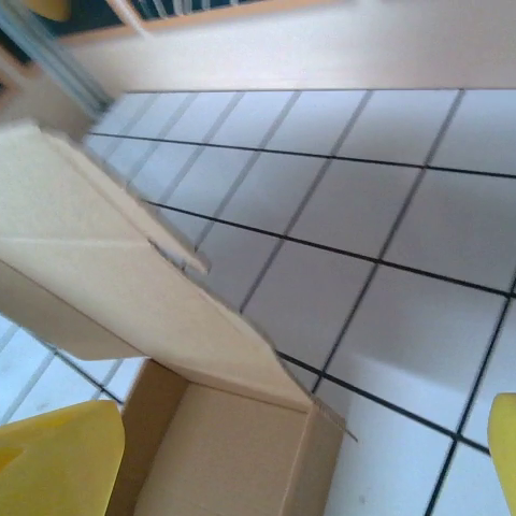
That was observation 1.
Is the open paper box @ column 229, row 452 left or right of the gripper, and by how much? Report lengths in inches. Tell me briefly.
1.9 in left or so.
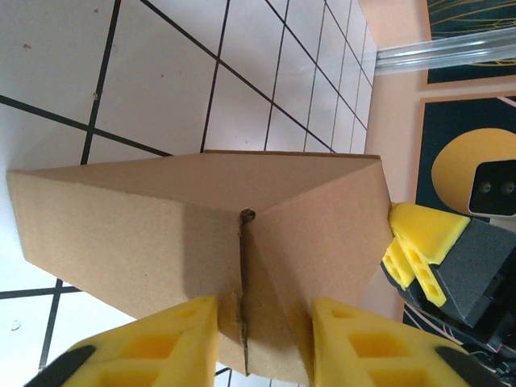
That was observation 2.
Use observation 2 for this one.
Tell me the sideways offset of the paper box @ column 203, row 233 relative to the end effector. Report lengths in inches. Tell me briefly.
Roughly 0.7 in left.
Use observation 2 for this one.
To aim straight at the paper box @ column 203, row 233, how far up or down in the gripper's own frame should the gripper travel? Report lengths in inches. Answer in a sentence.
You need 0.8 in up.
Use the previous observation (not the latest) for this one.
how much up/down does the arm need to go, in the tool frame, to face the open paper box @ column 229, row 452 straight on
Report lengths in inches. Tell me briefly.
A correction of 7.5 in down.
